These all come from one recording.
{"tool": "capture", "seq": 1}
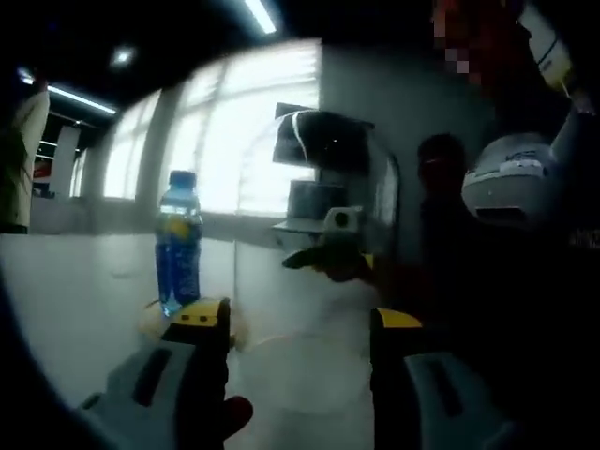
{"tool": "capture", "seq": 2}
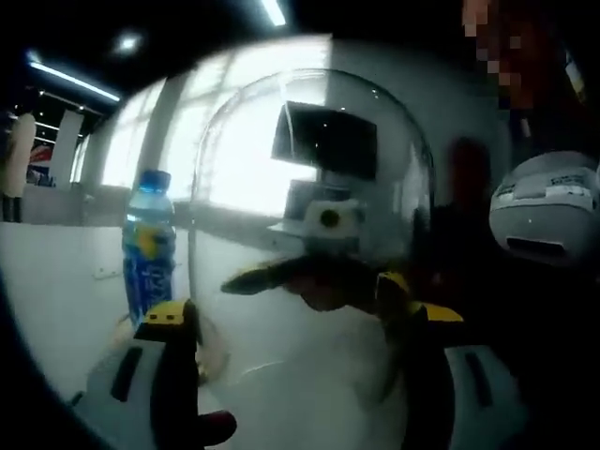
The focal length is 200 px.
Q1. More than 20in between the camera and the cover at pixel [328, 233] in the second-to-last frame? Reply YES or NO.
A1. NO

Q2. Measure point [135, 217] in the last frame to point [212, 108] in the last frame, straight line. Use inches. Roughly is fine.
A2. 78

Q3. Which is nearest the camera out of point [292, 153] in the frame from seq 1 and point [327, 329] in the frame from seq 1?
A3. point [327, 329] in the frame from seq 1

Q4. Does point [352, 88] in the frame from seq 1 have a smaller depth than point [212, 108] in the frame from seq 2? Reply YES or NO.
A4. YES

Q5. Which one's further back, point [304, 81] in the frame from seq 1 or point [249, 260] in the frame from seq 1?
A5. point [304, 81] in the frame from seq 1

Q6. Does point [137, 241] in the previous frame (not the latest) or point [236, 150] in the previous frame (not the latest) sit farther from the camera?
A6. point [236, 150] in the previous frame (not the latest)

